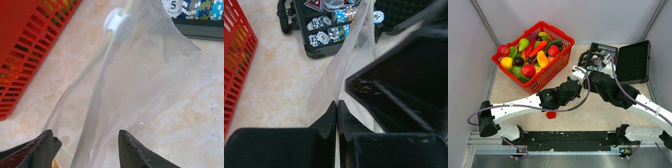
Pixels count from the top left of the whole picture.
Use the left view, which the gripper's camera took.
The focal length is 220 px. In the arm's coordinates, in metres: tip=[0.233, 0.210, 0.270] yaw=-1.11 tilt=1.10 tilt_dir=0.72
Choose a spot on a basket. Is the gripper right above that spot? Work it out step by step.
Basket: at (4, 42)
Going straight down, the gripper lands at: (154, 137)
Offset right in the image ≈ -0.217 m
Offset up in the image ≈ 0.159 m
Image right, in the arm's axes = (cos(yaw), sin(yaw)) = (cos(-1.11), sin(-1.11)) = (0.445, -0.896)
Image up, in the arm's axes = (-sin(yaw), cos(yaw)) = (0.896, 0.445)
Move = offset right × image right + offset up × image up = -0.217 × (0.445, -0.896) + 0.159 × (0.896, 0.445) = (0.046, 0.265) m
New position = tip + move = (0.233, 0.210) + (0.046, 0.265) = (0.279, 0.475) m
Distance to move = √(0.046² + 0.265²) = 0.269 m
Lined up (within 0.02 m)? 0.269 ≥ 0.02, so no
